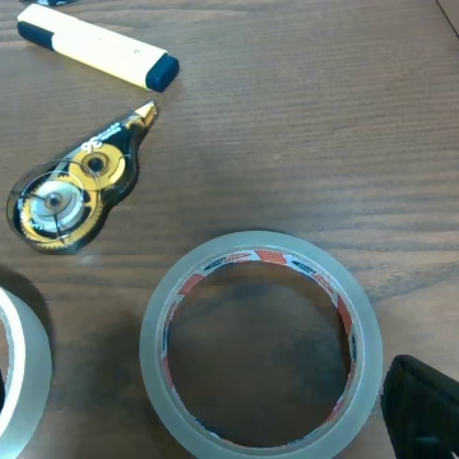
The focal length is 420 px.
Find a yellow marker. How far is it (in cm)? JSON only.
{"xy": [123, 56], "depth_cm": 24.3}
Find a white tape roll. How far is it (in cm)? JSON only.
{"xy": [253, 246], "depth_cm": 18.0}
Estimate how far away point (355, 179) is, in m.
0.20
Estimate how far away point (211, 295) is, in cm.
18.5
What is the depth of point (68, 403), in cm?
17.1
